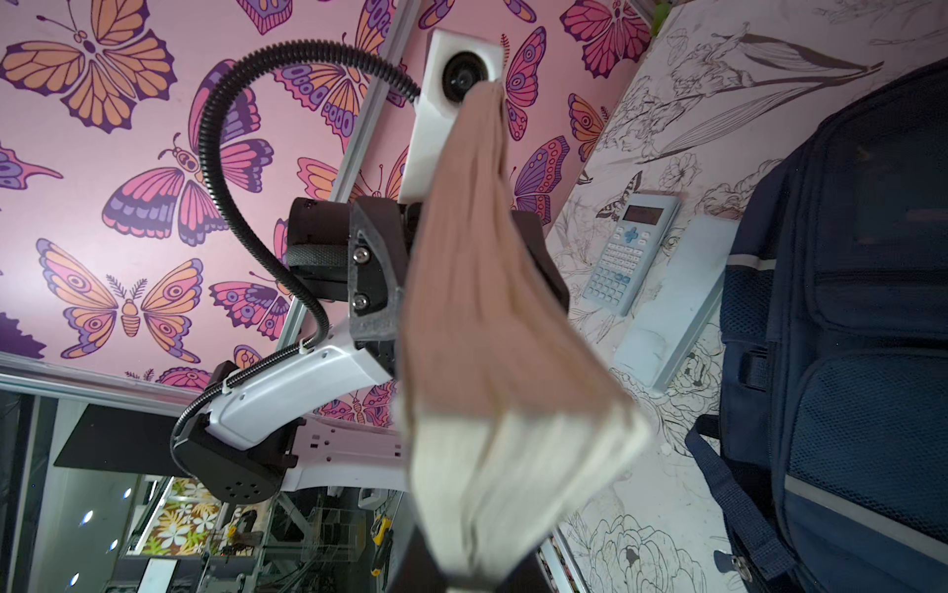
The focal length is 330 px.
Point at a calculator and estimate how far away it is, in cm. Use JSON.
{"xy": [628, 250], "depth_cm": 47.1}
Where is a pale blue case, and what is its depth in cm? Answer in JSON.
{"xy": [672, 302], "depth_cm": 38.5}
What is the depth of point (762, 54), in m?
0.407
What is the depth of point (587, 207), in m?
0.597
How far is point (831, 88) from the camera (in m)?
0.336
